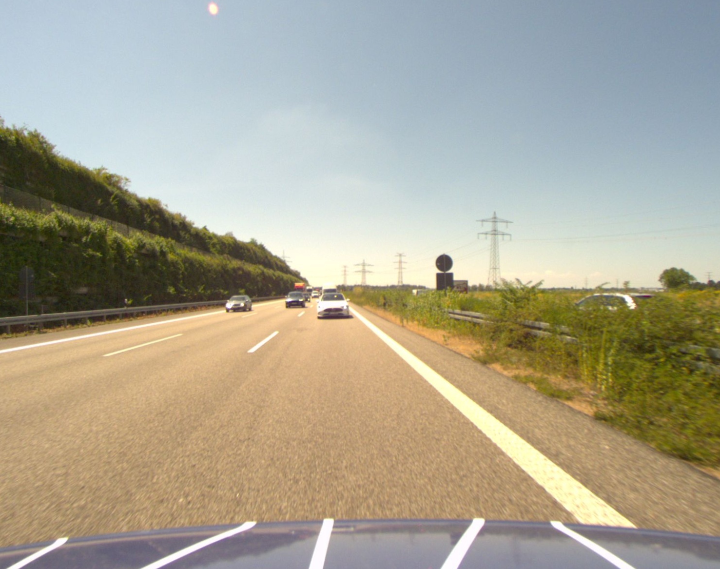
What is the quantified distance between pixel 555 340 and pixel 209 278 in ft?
182

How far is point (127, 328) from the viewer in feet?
69.9

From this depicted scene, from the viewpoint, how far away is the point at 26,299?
63.2ft

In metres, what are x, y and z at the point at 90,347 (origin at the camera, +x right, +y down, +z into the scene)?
(-8.81, 2.06, 13.76)

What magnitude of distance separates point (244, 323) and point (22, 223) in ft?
43.3

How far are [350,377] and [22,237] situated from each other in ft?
79.1

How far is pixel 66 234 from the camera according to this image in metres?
27.5

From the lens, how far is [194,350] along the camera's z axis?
42.1ft

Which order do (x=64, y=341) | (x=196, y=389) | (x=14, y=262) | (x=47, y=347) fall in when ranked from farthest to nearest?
(x=14, y=262) → (x=64, y=341) → (x=47, y=347) → (x=196, y=389)

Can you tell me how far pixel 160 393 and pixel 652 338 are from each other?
7.55 metres

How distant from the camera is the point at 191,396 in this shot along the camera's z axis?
706 centimetres

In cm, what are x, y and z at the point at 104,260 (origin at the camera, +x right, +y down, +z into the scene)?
(-1884, -173, 3119)

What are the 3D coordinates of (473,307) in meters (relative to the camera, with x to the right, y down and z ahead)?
(3.63, 0.79, 14.80)

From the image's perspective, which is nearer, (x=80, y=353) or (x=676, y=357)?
(x=676, y=357)

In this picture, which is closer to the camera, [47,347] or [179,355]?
[179,355]

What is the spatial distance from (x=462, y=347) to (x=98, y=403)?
893 cm

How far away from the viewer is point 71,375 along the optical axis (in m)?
8.96

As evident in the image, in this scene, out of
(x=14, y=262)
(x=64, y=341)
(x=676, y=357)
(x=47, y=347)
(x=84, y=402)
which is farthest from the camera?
(x=14, y=262)

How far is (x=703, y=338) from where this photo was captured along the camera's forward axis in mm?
5937

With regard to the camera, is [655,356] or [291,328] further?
[291,328]

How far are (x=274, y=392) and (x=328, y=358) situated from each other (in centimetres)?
352

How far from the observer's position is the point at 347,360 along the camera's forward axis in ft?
34.0

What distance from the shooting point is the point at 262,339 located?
50.6ft
